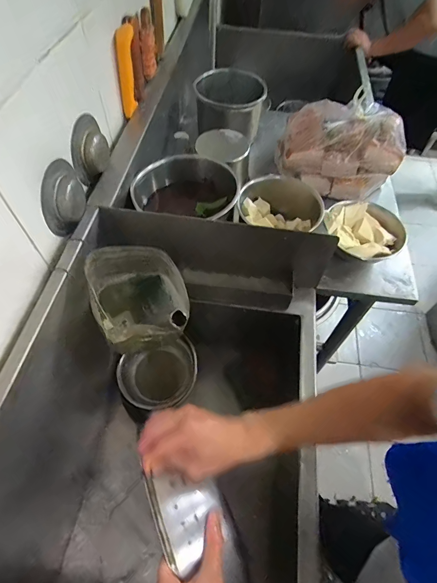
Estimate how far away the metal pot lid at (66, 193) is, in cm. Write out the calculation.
Endpoints: (62, 158), (62, 236)
True size ≈ 11.6 cm
Size in pixels = 236 − 158 = 78 px
Focal length ≈ 330 px
Depth = focal length × true size ÷ size in pixels = 330 × 11.6 ÷ 78 = 49.1 cm
